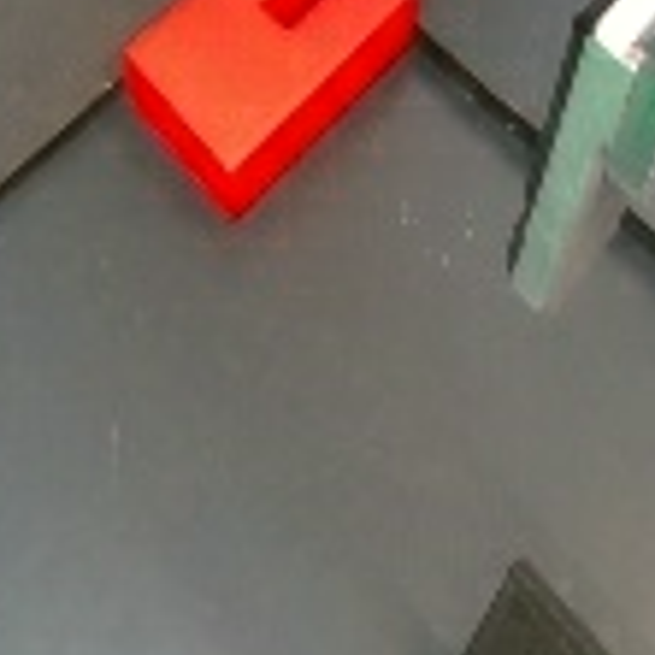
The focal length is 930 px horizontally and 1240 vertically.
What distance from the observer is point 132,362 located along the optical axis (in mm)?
320

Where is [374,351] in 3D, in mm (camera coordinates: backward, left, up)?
(-326, -16, -6)

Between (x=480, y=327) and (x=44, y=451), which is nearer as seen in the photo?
(x=44, y=451)

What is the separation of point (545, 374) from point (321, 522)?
0.088 meters

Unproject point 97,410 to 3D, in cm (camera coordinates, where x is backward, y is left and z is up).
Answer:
(-31.2, 7.8, -2.1)

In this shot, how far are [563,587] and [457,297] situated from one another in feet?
0.271

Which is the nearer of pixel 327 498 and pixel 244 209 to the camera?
pixel 327 498

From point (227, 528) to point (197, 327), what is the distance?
0.057m

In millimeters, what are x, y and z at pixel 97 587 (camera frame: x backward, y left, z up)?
(-289, 72, -60)

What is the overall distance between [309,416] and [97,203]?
103 millimetres

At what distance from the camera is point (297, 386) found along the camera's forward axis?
319mm

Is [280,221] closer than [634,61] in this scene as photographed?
No

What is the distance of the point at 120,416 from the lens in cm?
31.1

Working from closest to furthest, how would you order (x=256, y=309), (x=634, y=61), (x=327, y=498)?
(x=634, y=61), (x=327, y=498), (x=256, y=309)

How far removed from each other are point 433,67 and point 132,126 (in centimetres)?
12.4

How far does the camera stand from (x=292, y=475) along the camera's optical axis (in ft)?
1.006

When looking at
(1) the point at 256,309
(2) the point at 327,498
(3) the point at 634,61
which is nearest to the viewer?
(3) the point at 634,61

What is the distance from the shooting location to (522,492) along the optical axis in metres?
0.308

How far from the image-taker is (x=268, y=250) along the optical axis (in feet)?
1.115

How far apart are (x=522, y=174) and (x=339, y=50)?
7.9cm

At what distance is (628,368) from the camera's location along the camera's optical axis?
0.328 metres

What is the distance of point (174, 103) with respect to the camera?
1.097 feet

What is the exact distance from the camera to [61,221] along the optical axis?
34.0cm
